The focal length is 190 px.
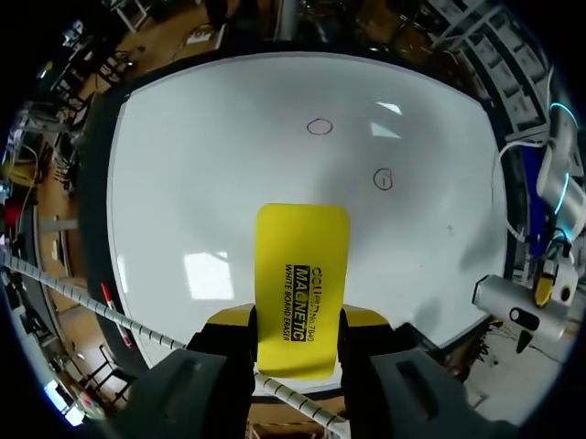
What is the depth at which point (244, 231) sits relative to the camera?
0.767ft

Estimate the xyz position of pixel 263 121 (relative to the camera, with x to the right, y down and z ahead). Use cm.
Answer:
(-4.7, -13.9, 23.2)

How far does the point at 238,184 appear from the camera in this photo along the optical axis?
232mm

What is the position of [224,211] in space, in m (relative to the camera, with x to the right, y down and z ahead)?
(-0.092, -0.015, 0.231)

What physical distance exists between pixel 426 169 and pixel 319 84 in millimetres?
213

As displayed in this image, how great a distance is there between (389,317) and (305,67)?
1.374ft

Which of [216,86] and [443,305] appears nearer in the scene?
[216,86]

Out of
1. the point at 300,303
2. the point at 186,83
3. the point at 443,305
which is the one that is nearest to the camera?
the point at 300,303

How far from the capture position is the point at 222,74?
224mm

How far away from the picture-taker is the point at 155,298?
0.735ft

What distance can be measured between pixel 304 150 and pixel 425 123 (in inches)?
9.04

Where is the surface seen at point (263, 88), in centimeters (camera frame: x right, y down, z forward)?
(-5.1, -19.9, 23.0)

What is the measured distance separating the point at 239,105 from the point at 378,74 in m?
0.243

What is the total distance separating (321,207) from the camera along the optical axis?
0.097 meters

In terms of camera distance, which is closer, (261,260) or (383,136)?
(261,260)

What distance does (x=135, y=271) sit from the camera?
220mm

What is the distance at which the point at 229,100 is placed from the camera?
227mm

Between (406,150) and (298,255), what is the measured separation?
260mm

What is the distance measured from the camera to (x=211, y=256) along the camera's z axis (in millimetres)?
231

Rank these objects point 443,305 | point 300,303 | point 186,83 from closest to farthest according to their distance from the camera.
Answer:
1. point 300,303
2. point 186,83
3. point 443,305

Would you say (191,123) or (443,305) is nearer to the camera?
(191,123)

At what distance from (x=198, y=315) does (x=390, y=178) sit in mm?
340

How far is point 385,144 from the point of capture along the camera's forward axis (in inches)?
9.63
